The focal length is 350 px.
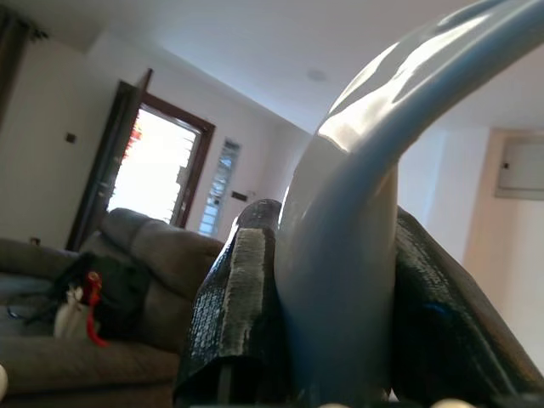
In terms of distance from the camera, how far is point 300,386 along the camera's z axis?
0.061m

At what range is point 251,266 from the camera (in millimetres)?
63

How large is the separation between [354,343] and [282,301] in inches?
0.56

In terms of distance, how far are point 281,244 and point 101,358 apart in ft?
3.371

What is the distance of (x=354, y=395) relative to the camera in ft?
0.202

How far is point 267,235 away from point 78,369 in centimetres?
99.4

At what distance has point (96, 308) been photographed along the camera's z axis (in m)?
0.960

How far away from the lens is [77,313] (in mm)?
1023

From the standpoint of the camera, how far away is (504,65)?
0.067m

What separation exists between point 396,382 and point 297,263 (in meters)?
0.029

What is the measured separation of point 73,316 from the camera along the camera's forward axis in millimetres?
1025

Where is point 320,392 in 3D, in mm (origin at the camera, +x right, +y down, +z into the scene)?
(8, 34, 61)

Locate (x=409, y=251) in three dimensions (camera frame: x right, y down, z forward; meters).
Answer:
(0.025, 0.010, 0.062)

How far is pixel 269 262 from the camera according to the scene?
0.063 metres

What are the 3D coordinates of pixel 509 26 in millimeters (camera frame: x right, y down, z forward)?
(43, -31, 62)

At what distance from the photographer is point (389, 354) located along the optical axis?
6.1cm
